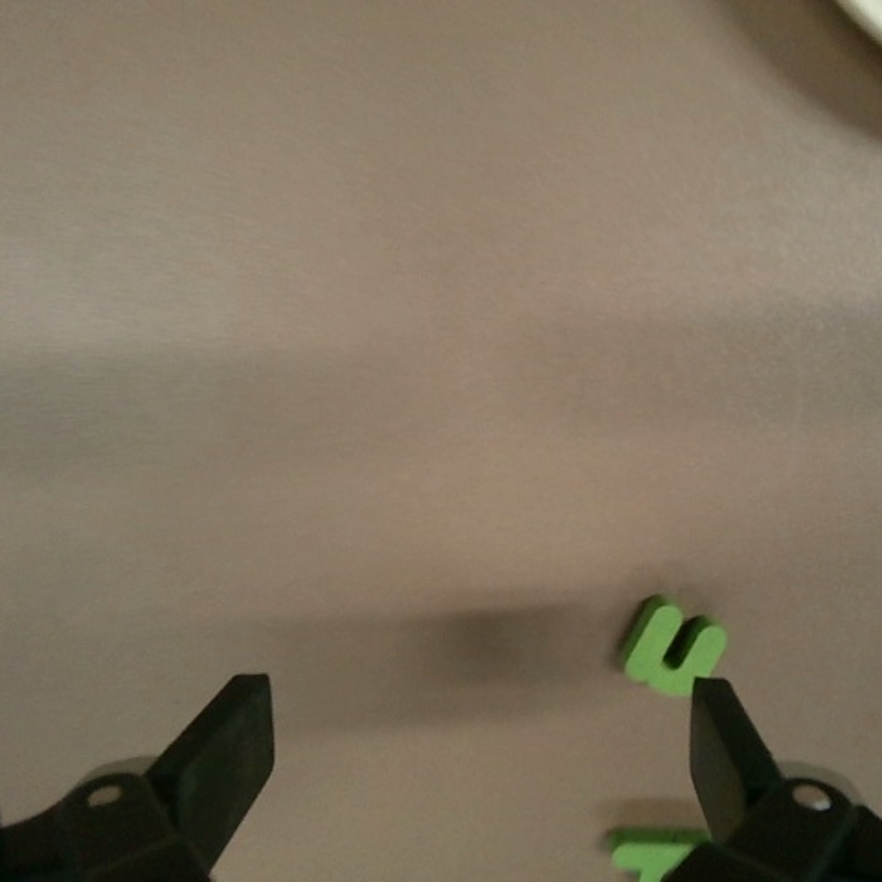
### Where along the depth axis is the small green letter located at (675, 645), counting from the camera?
205 mm

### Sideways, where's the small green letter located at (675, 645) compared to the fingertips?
53 mm right

